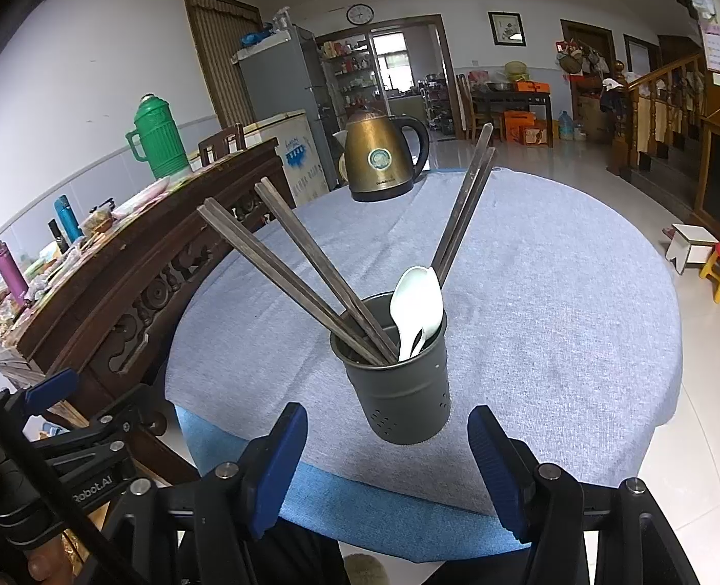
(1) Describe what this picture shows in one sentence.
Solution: A gripper faces a cloth-covered table holding a dark grey container of chopsticks and white spoons, with a gold and black kettle behind it in a home interior.
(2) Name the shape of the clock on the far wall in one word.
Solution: Round
(3) Is the point at (x=431, y=412) more in the foreground than the point at (x=501, y=281)? Write 1 for yes and 0 for no.
Solution: 1
(4) Give the depth of the dark grey utensil holder @ (x=398, y=369) relative to the camera. [millimeters] Digits only.
Solution: 183
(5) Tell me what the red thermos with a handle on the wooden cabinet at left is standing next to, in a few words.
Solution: The thermos is green, not red; it's by the wall.
